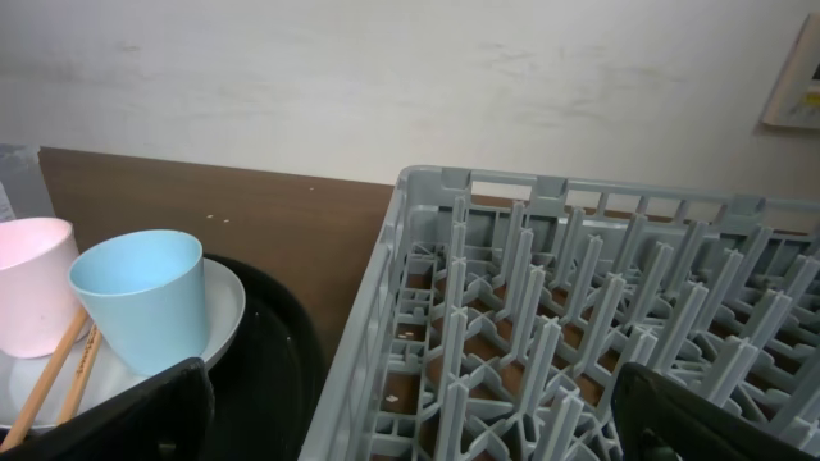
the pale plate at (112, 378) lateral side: left
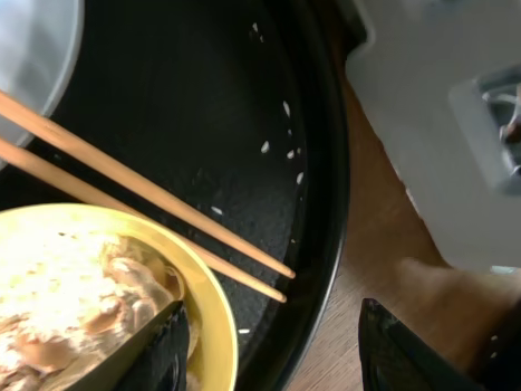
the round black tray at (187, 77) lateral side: left
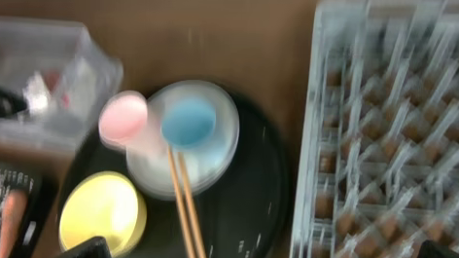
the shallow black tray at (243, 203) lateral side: left
